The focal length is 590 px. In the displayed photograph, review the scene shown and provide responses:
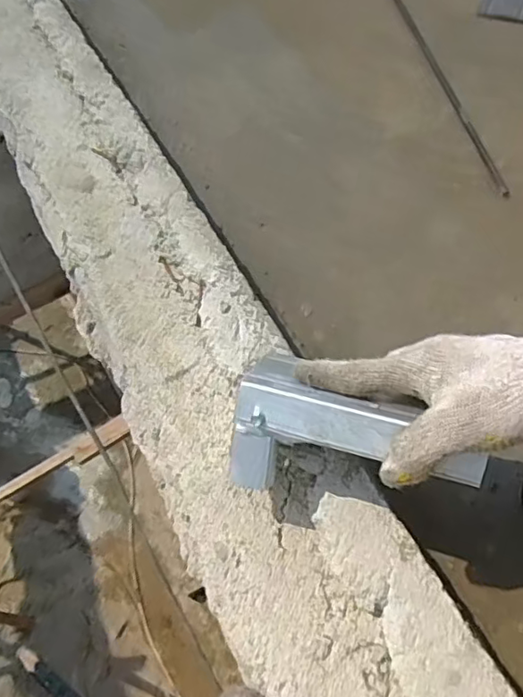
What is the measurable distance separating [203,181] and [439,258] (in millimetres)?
306

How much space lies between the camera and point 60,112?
708 mm

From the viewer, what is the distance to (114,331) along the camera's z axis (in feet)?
1.886

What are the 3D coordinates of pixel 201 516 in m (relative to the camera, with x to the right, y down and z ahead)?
(-0.050, 0.139, 0.492)

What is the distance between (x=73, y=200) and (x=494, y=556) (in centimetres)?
55.5

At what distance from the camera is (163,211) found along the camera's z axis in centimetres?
61.7

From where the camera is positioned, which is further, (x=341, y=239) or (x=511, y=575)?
(x=341, y=239)

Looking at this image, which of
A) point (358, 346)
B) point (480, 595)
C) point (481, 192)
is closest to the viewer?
point (480, 595)

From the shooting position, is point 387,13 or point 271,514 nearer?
point 271,514

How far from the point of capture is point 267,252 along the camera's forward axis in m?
0.673

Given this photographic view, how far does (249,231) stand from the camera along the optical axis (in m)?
0.689

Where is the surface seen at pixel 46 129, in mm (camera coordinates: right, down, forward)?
(-264, -270, 693)

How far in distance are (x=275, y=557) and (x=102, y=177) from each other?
17.91 inches

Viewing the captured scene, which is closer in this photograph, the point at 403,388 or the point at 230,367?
the point at 403,388

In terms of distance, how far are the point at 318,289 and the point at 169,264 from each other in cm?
16.7

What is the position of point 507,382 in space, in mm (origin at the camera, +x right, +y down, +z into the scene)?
(144, 19, 352)

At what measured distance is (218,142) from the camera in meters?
0.759

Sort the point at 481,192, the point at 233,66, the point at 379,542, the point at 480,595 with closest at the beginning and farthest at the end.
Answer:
the point at 379,542 < the point at 480,595 < the point at 481,192 < the point at 233,66

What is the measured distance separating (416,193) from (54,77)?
0.485 meters

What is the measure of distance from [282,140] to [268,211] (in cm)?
13.3

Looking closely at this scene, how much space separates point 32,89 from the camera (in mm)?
718

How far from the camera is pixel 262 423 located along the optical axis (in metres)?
0.413

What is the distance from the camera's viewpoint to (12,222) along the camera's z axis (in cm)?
101.2
